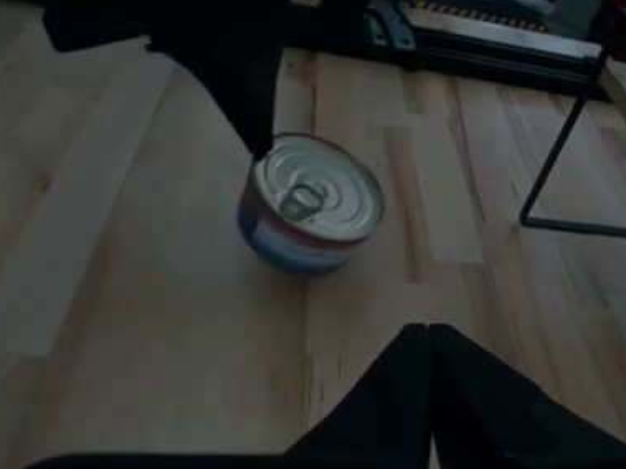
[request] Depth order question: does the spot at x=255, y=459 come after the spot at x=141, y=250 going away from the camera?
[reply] no
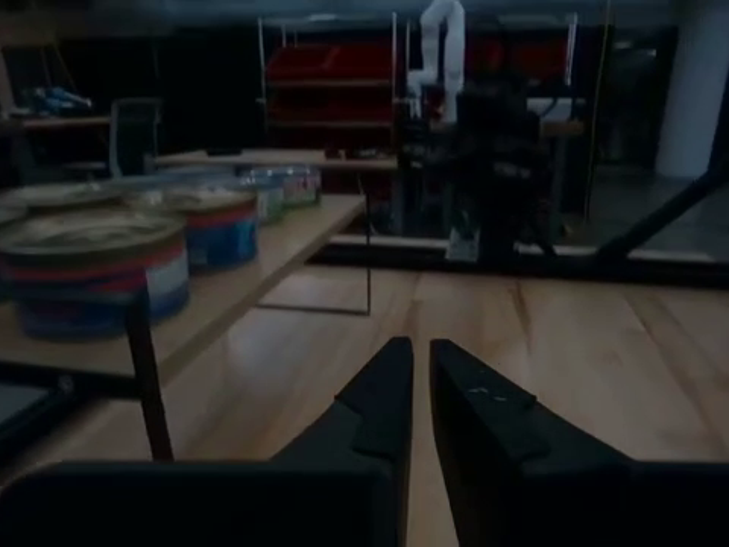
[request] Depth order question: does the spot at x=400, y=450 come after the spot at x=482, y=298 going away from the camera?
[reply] no
